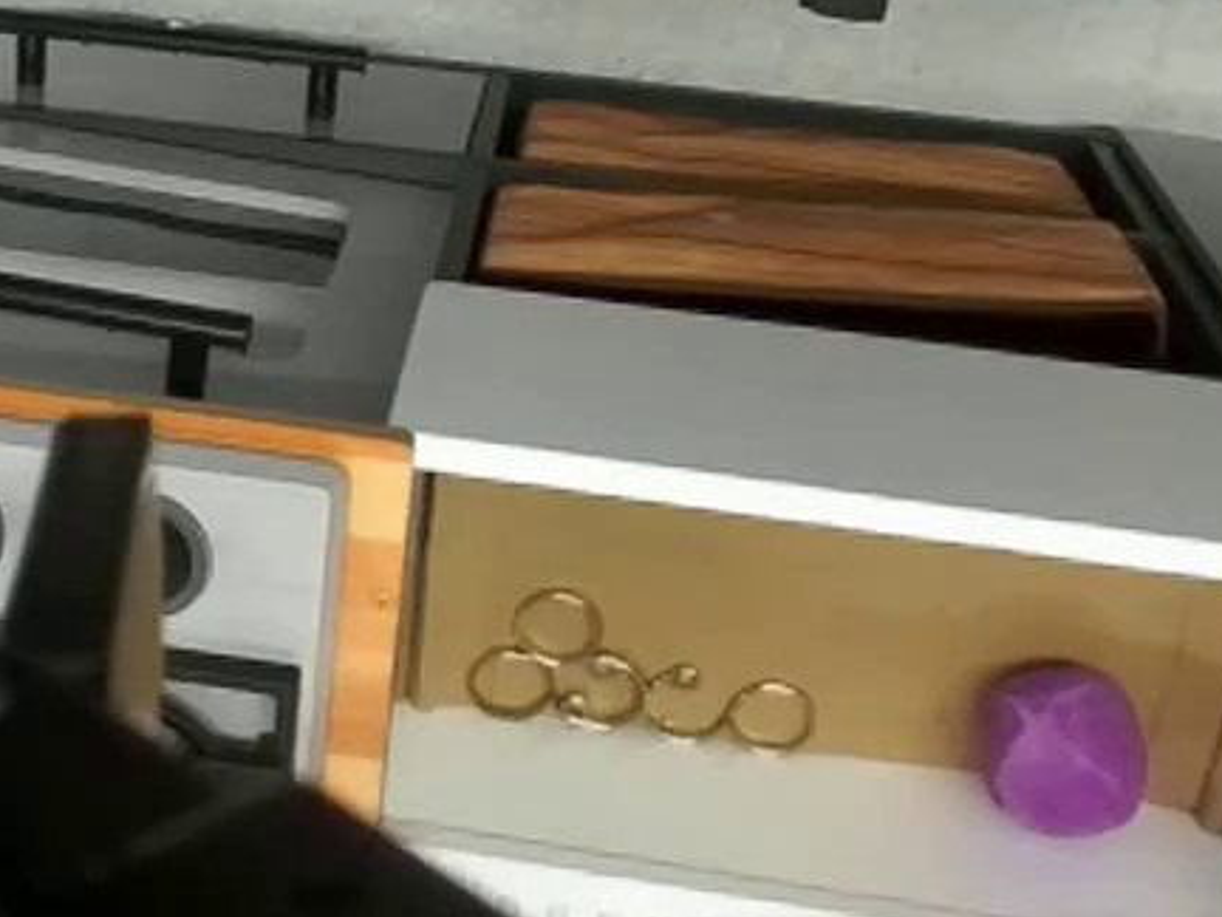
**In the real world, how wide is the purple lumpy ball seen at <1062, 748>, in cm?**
6 centimeters

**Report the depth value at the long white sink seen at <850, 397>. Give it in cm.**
80 centimeters

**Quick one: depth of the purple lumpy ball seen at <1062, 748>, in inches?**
31 inches

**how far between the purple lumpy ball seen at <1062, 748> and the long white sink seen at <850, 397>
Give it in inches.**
6 inches

